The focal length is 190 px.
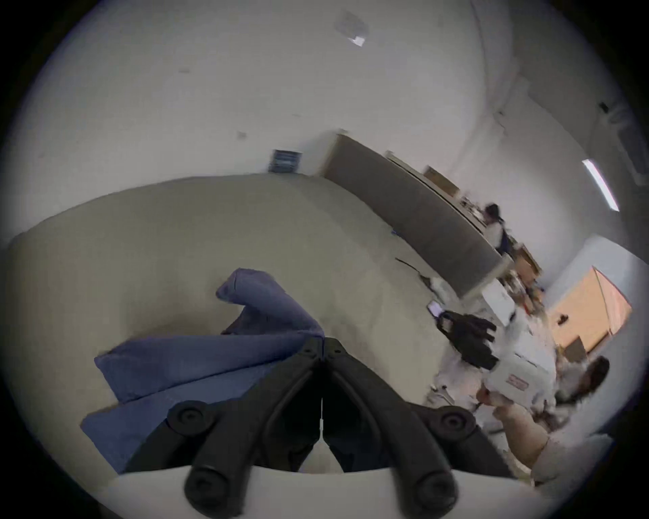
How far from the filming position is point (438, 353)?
529 mm

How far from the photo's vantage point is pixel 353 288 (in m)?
0.57

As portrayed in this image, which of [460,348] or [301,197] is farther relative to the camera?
[301,197]

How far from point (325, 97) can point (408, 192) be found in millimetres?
715

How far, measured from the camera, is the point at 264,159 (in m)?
0.92

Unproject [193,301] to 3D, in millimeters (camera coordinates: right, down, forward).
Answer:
(-282, 89, 344)

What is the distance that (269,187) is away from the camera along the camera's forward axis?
32.73 inches

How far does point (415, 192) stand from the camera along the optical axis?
2.671 feet

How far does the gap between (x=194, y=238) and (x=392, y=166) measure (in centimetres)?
91.5

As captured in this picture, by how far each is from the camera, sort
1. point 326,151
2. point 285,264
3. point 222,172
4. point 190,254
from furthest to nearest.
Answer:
point 326,151 → point 222,172 → point 285,264 → point 190,254

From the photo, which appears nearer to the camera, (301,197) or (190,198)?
(190,198)

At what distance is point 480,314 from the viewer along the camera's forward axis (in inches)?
27.19

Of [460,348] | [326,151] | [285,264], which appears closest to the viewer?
[460,348]

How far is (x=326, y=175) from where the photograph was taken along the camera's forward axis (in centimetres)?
115.6

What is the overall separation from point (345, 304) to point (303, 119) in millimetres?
983

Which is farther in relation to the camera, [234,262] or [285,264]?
[285,264]

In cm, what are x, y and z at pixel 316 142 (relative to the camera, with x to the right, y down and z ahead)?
(-5.5, -73.8, 104.9)

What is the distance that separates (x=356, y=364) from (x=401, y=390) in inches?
18.02

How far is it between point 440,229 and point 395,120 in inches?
46.43

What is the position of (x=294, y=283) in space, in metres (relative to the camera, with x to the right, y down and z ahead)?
(-0.079, 0.062, 0.498)

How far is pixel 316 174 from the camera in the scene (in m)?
1.23

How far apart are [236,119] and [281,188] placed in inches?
15.96

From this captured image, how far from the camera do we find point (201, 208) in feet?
1.81
